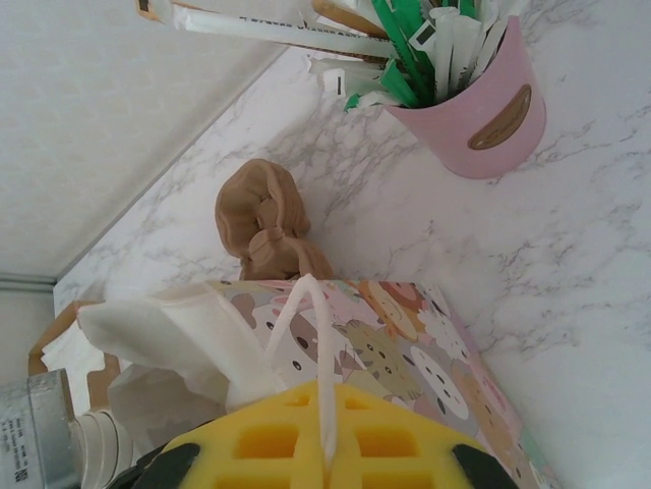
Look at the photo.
1. Which sits in front relative to the camera, point x=242, y=442 or the brown pulp cup carrier @ x=267, y=218?
Point x=242, y=442
2. Taking 500 mm as the threshold, is point x=500, y=42 beyond it from the camera? (Y/N)
N
3. depth of point x=578, y=184
Answer in mm. No need to be exact.
340 mm
4. What's the camera-distance offset of point x=489, y=218 beyond point x=602, y=259, in mm? No need to be exact.
57 mm
5. Depth comparison between point x=593, y=48 and point x=322, y=114: which is farther?
Point x=322, y=114
6. Work out how far the brown pulp cup carrier @ x=267, y=218 is from point x=593, y=48. Answer in mm. No need to be exact.
371 mm
